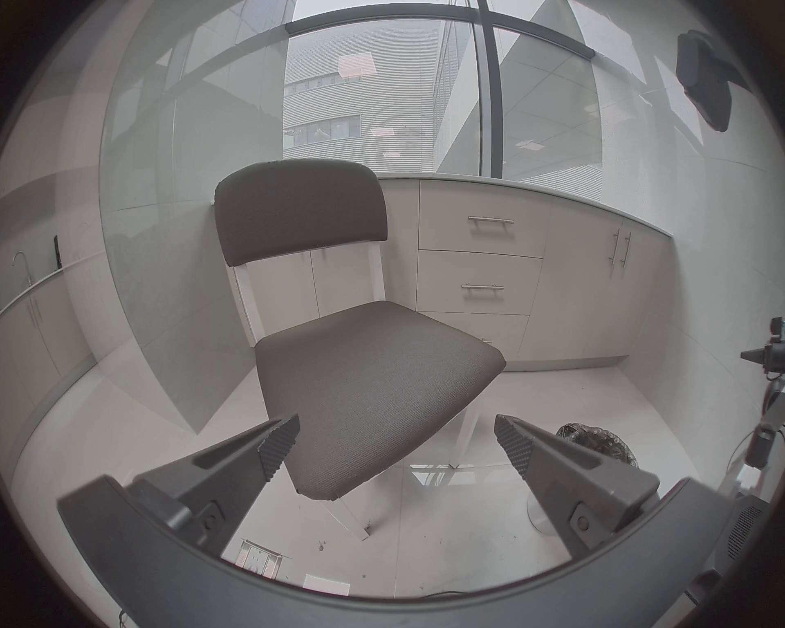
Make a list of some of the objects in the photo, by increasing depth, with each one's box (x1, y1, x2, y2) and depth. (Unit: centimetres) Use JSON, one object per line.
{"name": "dark gray chair", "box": [215, 159, 506, 538], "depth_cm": 28.8}
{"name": "beige drawer cabinet", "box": [518, 197, 623, 361], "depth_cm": 60.8}
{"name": "beige drawer cabinet", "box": [419, 180, 551, 258], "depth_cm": 61.7}
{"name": "beige drawer cabinet", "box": [417, 250, 542, 314], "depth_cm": 71.7}
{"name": "beige drawer cabinet", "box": [423, 312, 528, 361], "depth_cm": 78.8}

